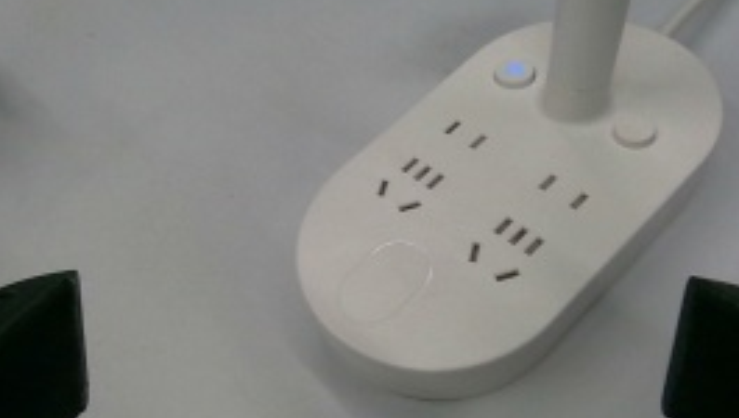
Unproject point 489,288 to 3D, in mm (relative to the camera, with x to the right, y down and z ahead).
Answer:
(38, 26, 201)

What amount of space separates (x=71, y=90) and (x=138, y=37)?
0.053m

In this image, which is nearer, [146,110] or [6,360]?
[6,360]

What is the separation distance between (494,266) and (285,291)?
0.088 meters

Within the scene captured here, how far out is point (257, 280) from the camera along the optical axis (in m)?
0.252

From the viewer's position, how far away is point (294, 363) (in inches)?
8.95

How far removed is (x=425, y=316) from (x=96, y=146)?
21.6cm

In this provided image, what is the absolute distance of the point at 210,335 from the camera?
240 mm

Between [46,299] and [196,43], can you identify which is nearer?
[46,299]

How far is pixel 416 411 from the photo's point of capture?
21.0cm

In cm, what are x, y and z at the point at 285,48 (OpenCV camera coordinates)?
(-4.7, -8.8, 33.8)

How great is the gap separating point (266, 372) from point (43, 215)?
155 millimetres

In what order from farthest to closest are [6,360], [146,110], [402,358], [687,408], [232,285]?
1. [146,110]
2. [232,285]
3. [402,358]
4. [687,408]
5. [6,360]

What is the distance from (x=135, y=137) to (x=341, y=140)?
11.5cm

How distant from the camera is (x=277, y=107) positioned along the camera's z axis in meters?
0.311

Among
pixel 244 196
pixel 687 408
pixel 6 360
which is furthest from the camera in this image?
pixel 244 196

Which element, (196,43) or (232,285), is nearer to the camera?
(232,285)

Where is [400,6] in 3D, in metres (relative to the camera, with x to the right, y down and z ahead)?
(0.016, -0.110, 0.341)

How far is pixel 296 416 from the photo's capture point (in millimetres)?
215

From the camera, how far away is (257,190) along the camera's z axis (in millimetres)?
281

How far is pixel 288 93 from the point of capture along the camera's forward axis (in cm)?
31.6

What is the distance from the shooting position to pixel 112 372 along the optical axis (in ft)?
0.777

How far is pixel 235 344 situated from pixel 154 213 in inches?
3.38
